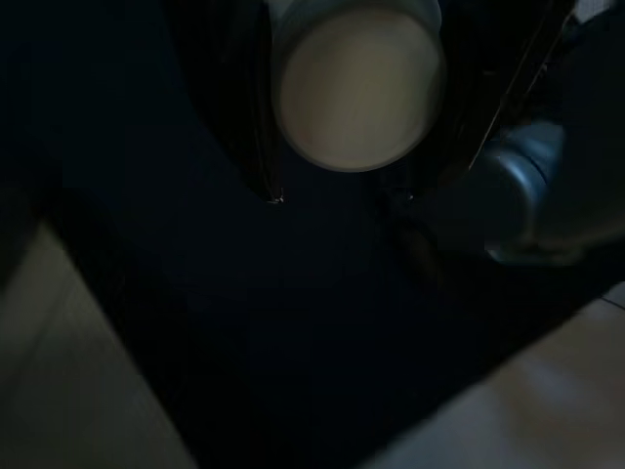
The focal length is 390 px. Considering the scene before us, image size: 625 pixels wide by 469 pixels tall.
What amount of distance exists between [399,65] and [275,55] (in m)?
0.02

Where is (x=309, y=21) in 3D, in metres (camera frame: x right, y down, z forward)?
(-0.001, -0.039, 0.067)

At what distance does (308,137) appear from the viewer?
0.08 meters

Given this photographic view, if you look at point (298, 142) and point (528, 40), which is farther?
point (298, 142)

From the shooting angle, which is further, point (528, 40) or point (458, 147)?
point (458, 147)

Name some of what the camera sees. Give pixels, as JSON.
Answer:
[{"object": "clear bottle", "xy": [356, 82]}]

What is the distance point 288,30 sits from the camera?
0.07m

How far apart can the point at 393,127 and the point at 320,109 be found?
0.054 ft

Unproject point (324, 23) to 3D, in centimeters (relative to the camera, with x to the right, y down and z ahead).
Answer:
(0.2, -3.8, 6.7)

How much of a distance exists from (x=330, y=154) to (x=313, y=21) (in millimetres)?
28

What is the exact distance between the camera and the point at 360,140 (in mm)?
84

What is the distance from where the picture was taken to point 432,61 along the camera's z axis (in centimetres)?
7.1

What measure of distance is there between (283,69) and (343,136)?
0.02 meters

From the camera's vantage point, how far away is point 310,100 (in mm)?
76

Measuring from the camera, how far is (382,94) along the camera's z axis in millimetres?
76

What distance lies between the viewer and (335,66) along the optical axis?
72mm

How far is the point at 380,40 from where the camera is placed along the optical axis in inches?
2.65
